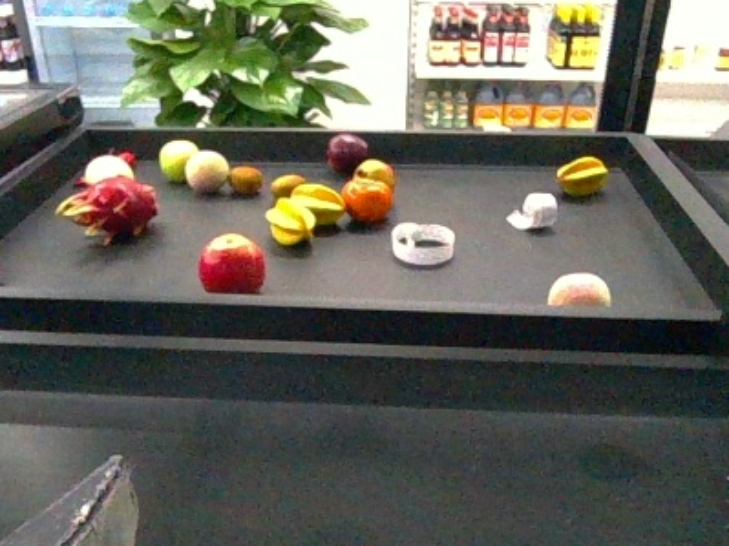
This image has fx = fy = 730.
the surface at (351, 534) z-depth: 65.5cm.
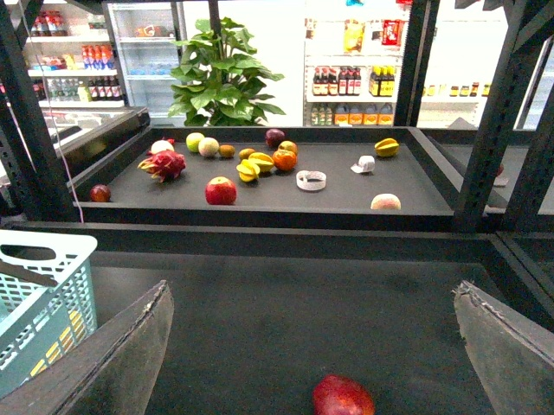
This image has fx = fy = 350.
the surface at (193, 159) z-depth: 136.1cm.
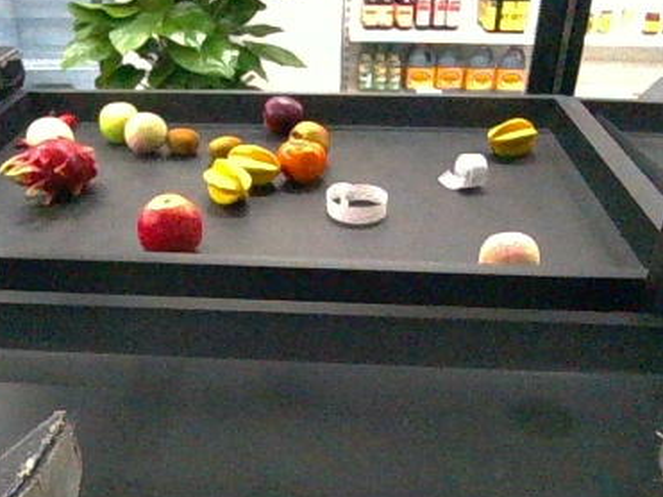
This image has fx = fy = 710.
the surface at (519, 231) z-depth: 110.6cm.
